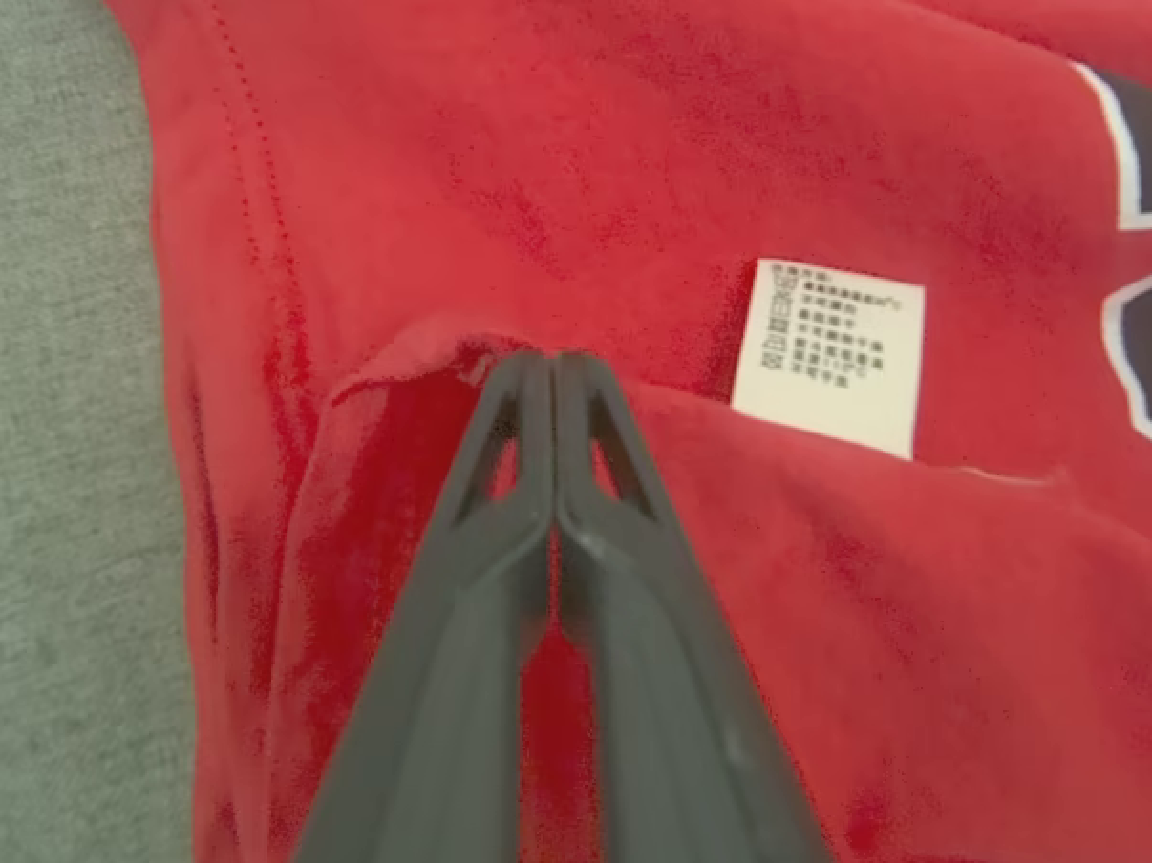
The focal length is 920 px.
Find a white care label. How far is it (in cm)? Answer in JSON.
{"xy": [832, 335], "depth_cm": 12.9}
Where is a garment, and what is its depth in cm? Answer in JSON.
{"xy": [631, 105], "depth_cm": 13.6}
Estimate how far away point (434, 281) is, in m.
0.126
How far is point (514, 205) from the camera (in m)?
0.133
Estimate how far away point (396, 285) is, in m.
0.124
